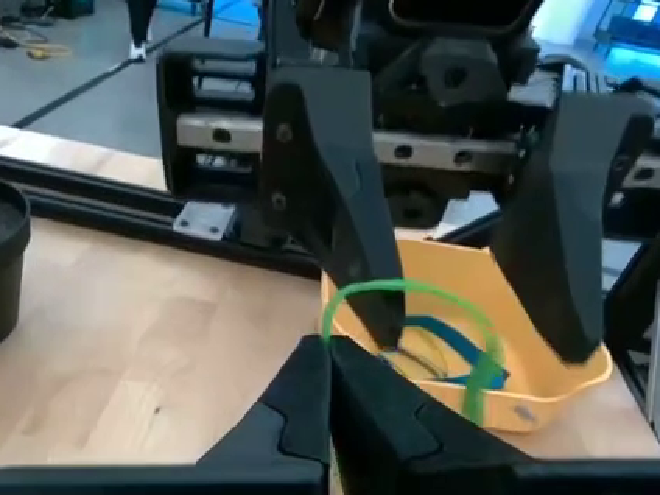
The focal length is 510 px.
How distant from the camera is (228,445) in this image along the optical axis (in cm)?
6.0

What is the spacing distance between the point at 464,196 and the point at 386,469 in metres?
0.140

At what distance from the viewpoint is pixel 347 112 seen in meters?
0.144

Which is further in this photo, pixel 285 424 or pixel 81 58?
pixel 81 58

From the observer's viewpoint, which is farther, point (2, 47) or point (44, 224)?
point (2, 47)

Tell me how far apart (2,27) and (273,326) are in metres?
4.390

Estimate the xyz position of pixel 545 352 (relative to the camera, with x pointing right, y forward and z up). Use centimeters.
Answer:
(17.5, 42.9, -8.6)

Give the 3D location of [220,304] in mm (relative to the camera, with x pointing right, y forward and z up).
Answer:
(-98, 442, -51)

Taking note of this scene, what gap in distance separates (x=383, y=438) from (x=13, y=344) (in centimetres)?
37.8

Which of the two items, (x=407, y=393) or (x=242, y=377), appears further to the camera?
(x=242, y=377)

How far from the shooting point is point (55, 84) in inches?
116.50

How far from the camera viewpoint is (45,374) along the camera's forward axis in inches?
13.28

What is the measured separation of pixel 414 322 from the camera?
46.7cm

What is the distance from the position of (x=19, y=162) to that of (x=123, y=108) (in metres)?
2.592

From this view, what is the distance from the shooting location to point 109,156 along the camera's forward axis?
61.2cm

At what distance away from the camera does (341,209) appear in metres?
0.135

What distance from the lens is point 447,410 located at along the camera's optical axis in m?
0.072

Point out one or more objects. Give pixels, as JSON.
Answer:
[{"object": "green rubber band", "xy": [408, 308]}]
